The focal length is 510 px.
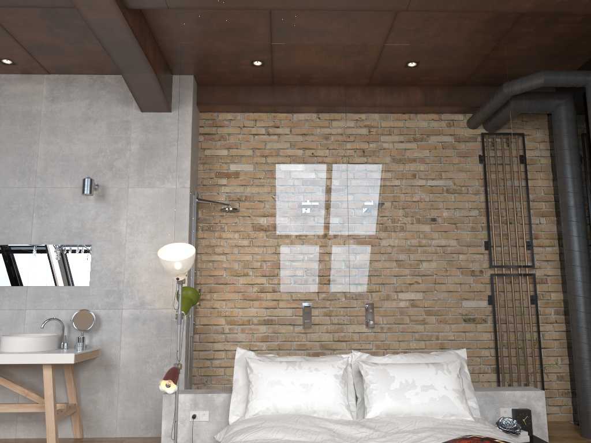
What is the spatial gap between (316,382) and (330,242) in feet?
3.87

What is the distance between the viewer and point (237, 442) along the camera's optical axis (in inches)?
115

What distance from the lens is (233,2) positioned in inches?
135

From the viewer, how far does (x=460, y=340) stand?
4.05m

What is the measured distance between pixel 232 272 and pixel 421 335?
62.0 inches

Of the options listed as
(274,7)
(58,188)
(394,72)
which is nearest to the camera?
(274,7)

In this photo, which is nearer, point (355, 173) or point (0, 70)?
point (355, 173)

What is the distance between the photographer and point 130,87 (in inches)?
178

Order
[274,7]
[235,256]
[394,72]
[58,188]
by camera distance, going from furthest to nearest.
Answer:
[58,188], [394,72], [235,256], [274,7]

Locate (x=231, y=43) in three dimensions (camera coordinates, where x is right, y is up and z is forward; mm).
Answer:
(-554, 1533, 4407)

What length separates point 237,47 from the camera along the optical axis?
4404 millimetres

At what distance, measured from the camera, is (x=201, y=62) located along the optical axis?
437 cm

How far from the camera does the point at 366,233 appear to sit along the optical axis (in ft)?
13.7

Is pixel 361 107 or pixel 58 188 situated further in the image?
pixel 58 188

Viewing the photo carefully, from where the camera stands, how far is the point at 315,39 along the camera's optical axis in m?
4.35

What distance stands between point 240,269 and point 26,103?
2764mm

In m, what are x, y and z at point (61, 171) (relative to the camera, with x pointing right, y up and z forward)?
(-2.21, 0.48, 4.83)

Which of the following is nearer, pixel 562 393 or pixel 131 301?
pixel 131 301

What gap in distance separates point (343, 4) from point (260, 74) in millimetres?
1122

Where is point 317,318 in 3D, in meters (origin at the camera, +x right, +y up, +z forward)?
(0.18, -0.77, 4.05)

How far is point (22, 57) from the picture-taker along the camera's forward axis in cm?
464

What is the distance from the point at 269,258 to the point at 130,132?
1966 mm

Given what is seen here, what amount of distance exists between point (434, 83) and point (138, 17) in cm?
246
